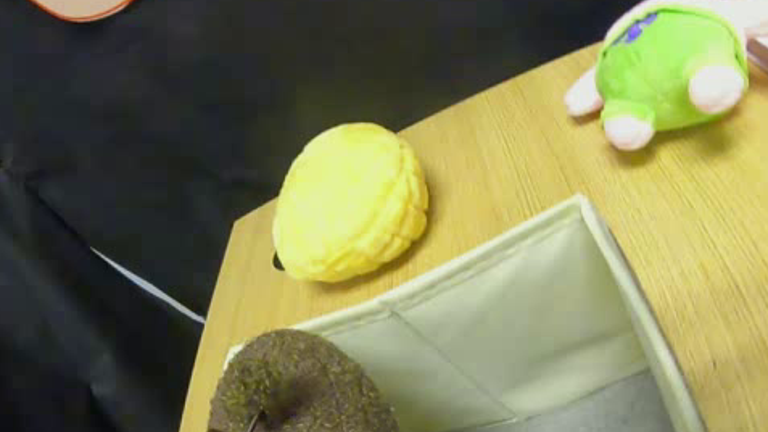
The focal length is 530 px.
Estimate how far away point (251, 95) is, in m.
0.670
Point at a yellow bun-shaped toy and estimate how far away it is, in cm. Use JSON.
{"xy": [350, 200], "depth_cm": 43.8}
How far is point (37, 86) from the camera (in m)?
0.627
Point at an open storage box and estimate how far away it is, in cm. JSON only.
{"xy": [615, 402], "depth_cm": 28.9}
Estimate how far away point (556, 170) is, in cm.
44.9
